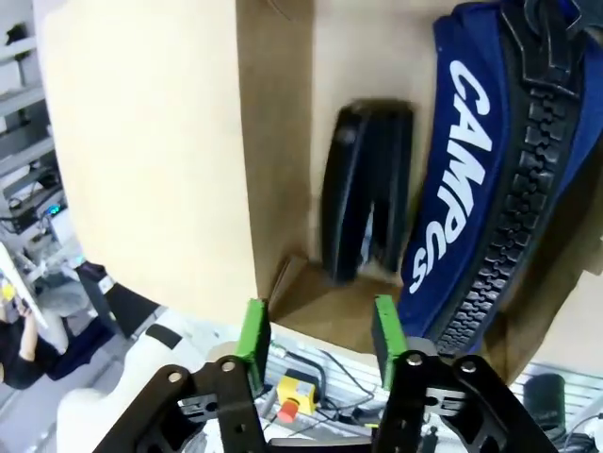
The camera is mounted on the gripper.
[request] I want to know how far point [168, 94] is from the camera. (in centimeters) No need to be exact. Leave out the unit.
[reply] 16
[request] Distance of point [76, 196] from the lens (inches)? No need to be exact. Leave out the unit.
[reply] 10
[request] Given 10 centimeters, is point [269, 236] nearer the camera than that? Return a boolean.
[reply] False
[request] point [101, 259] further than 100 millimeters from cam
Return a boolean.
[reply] True
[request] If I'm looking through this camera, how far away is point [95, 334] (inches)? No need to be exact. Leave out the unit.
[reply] 90
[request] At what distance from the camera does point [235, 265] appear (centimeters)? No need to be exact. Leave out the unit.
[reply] 21
